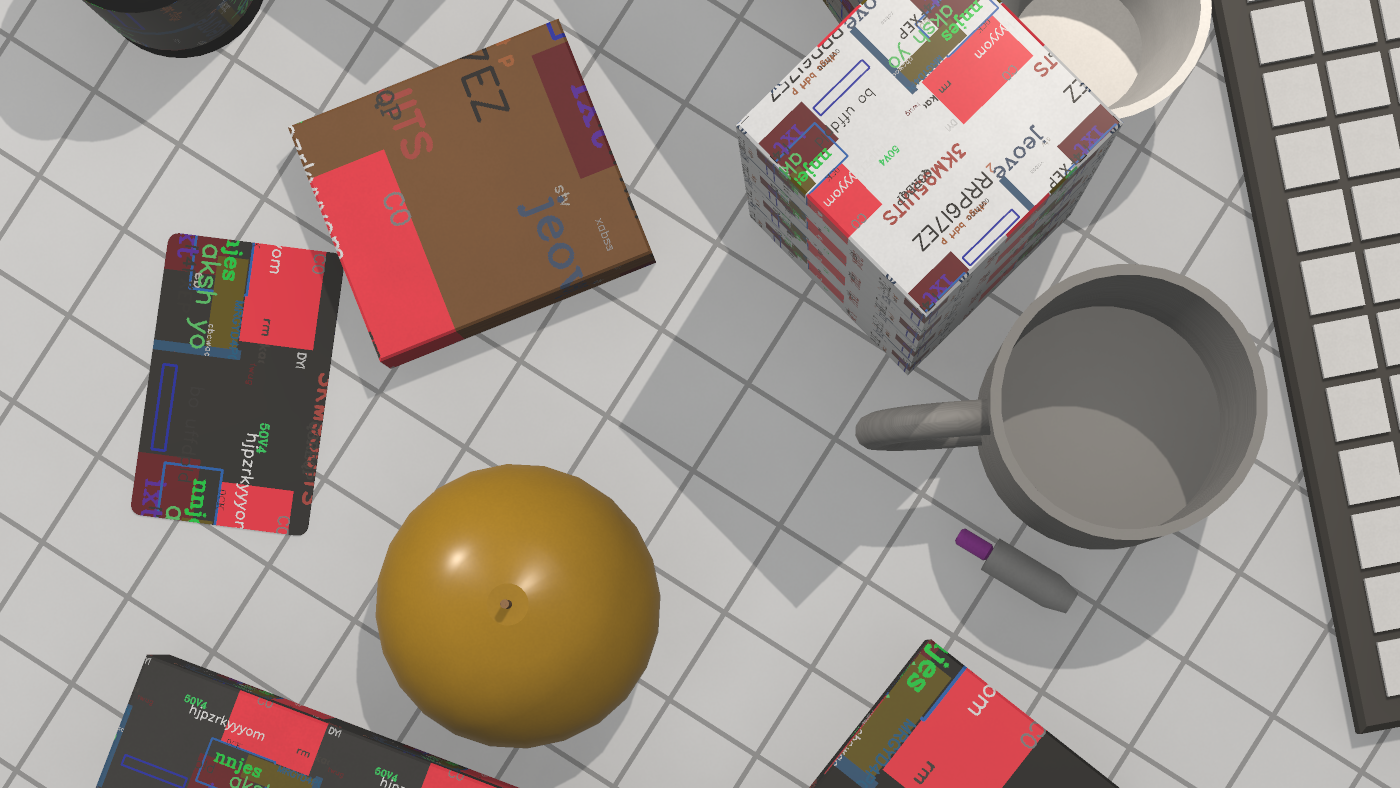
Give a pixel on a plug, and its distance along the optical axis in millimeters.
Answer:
(1020, 572), 1101 millimeters

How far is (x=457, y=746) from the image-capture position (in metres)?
1.114

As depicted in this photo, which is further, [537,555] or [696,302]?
[696,302]

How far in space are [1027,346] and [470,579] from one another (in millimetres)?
188

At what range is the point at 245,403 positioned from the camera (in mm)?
1122

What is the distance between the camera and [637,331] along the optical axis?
1.121m

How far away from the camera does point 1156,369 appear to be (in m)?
1.111

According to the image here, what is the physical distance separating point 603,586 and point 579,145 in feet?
0.447

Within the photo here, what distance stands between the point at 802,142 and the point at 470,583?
18.7cm

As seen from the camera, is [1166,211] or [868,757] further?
[1166,211]

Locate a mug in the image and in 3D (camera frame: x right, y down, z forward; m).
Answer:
[1106,409], at (0.121, 0.005, 1.110)

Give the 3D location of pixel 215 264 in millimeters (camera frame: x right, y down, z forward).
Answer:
(-146, -39, 1125)

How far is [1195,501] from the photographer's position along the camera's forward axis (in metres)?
1.082

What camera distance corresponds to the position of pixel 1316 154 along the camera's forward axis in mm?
1101

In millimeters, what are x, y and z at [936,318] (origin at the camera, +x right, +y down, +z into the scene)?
(62, -20, 970)

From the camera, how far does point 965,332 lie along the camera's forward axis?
3.666 ft

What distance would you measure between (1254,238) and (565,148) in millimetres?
208

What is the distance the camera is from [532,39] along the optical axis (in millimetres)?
1098

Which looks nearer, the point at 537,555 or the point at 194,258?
the point at 537,555
